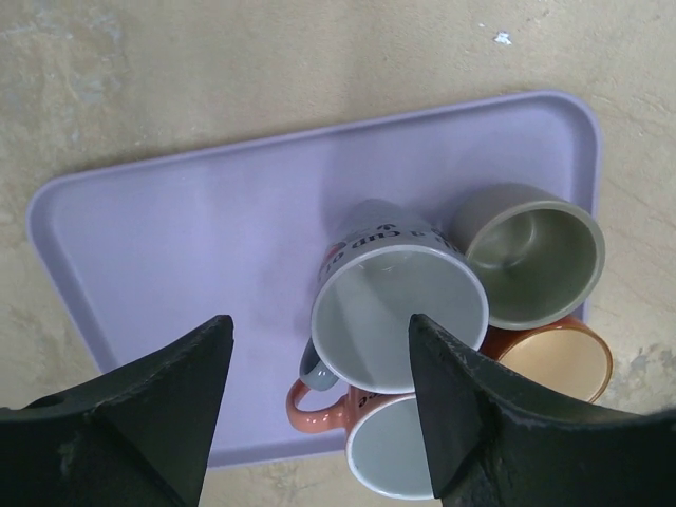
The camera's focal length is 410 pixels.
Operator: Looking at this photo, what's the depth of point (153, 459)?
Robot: 84 millimeters
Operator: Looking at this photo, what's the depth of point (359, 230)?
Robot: 170 millimeters
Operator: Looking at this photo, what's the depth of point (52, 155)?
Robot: 218 millimeters
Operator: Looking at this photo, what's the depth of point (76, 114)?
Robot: 209 millimeters
